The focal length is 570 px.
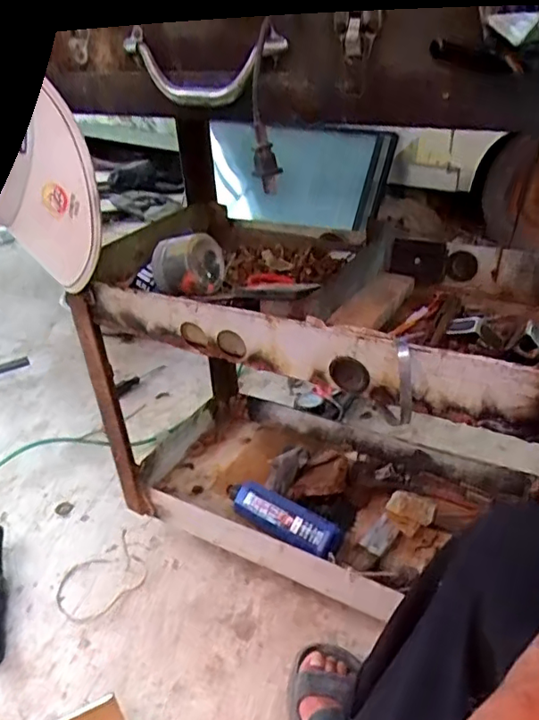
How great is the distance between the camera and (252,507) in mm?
883

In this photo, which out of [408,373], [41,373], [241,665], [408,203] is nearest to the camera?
[408,373]

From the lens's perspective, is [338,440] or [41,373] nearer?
[338,440]

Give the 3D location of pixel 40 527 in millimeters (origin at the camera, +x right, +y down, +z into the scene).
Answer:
(-415, 303, 1035)

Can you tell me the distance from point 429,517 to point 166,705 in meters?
0.453

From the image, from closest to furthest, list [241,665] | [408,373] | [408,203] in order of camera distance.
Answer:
1. [408,373]
2. [241,665]
3. [408,203]

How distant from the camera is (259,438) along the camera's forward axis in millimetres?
1082

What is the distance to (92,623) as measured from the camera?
0.878m

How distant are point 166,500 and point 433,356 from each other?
537 millimetres

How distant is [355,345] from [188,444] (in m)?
0.575

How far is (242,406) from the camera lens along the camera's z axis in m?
1.132

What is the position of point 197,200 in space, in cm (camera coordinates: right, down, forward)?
(-11.9, -26.5, 95.0)

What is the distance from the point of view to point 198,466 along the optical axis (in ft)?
3.426

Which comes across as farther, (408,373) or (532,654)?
(408,373)

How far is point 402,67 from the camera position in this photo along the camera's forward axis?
45.5 cm

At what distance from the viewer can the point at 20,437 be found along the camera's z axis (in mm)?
1254

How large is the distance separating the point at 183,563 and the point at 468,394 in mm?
618

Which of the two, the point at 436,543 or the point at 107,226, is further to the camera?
the point at 107,226

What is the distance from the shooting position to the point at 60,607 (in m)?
0.905

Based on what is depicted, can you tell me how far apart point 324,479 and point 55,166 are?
60.2 centimetres

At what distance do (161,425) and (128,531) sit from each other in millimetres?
305

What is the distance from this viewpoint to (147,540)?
99.6cm

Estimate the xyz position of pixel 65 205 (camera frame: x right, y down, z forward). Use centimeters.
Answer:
(-22.7, -17.3, 63.7)
